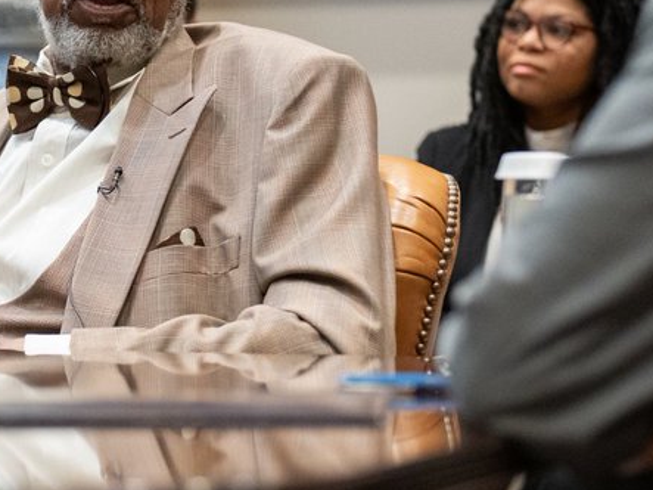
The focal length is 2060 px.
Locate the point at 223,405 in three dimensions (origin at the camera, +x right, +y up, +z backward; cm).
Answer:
(-8, -13, -168)

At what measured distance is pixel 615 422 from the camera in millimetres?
1346

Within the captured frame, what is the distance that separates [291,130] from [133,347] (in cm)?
39

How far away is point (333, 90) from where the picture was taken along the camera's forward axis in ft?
9.48

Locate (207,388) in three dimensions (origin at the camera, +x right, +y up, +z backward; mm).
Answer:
(-109, -131, -1894)

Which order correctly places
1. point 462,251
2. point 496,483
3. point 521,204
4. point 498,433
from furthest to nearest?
1. point 462,251
2. point 521,204
3. point 496,483
4. point 498,433

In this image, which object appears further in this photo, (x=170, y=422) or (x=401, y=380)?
(x=401, y=380)

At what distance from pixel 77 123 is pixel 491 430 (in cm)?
188

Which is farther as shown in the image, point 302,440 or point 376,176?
point 376,176

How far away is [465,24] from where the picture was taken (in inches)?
217

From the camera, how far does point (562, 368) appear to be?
1.35 metres

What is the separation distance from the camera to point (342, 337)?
2.62m

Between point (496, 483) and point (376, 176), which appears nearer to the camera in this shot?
point (496, 483)

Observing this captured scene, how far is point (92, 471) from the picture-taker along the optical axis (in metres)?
1.44

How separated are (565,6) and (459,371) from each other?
12.4 feet

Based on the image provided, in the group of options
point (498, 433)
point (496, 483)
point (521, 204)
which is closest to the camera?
point (498, 433)

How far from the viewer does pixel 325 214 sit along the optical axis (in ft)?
9.07

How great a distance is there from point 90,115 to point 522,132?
7.25 feet

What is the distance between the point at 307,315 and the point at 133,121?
0.51 m

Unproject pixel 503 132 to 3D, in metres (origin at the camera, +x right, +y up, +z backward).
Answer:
(0.44, 0.28, -5.15)

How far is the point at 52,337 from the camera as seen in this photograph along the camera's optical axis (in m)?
2.70

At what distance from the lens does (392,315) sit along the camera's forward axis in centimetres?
288

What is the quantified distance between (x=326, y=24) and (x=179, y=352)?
10.0 ft
